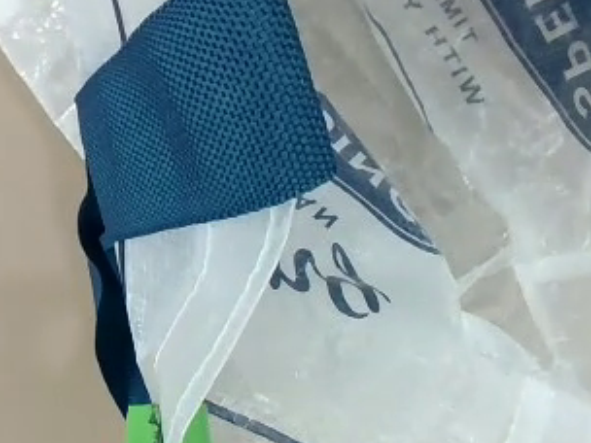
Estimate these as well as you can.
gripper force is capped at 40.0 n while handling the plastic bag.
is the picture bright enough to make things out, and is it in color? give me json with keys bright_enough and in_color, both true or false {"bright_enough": true, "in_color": true}
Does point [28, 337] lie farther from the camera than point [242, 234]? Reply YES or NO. YES
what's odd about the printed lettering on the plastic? the lettering looks mirrored, as if seen from the back.
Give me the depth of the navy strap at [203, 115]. Approximately 0.112 m
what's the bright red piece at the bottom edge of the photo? it's green, not red
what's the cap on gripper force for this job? 40.0 n
